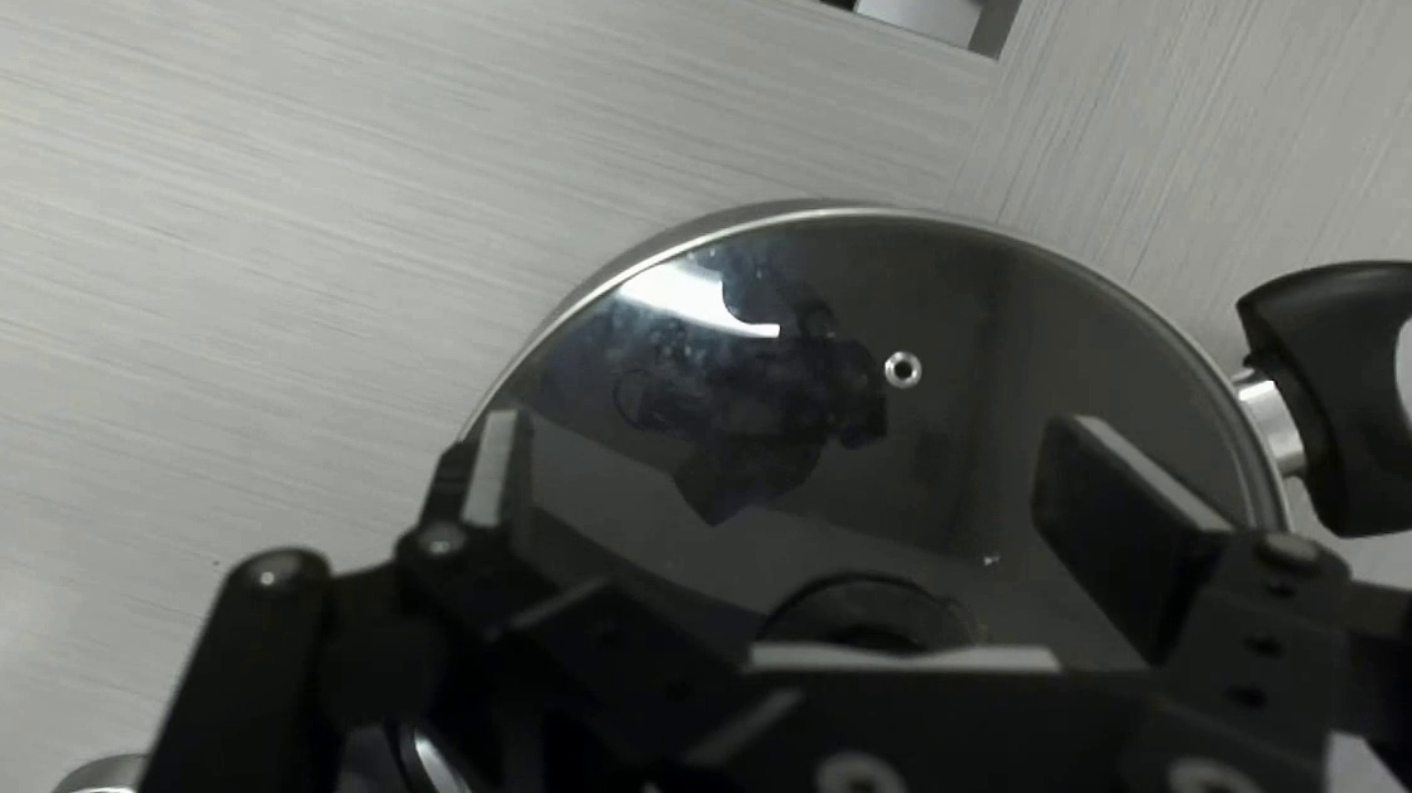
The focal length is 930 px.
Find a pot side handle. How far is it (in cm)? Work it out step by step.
Location: (1330, 390)
Endpoints: (1324, 266), (1324, 523)
Apparent span = 523 − 266 = 257 px
Actual span ≈ 7.3 cm
Depth = focal length × actual span ÷ apparent span = 930 × 7.3 ÷ 257 = 26.4 cm
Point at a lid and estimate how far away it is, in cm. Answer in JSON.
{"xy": [806, 390], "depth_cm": 24.2}
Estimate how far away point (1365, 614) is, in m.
0.11
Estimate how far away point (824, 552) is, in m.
0.25
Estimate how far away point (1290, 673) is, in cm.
8.8
